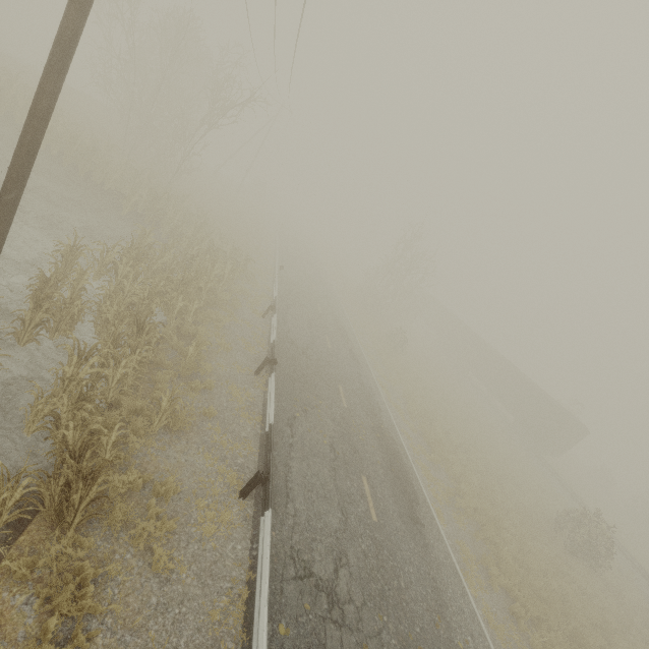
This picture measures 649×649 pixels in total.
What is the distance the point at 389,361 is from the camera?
24.1 metres

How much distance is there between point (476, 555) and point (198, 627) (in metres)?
10.8

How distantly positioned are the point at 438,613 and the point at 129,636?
7.37 metres

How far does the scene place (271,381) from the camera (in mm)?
10806

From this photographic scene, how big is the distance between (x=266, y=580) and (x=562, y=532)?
21.4 metres

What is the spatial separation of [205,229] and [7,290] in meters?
10.0

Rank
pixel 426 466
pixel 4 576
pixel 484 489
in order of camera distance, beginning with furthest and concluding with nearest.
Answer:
pixel 484 489, pixel 426 466, pixel 4 576

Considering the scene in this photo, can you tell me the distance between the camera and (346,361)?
61.0 ft

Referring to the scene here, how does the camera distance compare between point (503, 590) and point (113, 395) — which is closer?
point (113, 395)

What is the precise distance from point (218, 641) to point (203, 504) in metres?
2.20

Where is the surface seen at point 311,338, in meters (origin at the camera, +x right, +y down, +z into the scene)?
(-0.70, 0.75, 18.00)

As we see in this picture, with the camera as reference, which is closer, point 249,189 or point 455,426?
point 455,426

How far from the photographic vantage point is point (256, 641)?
5011 millimetres

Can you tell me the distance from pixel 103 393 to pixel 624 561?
3296cm

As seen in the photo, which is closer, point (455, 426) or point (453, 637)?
point (453, 637)

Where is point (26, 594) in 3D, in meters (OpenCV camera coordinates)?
(-4.01, 3.64, 4.39)

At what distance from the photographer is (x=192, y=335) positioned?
11.4 metres

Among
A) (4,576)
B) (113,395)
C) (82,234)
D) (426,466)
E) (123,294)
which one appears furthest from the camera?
(426,466)

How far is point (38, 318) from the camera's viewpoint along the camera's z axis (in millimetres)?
7049

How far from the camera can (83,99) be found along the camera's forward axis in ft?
91.0
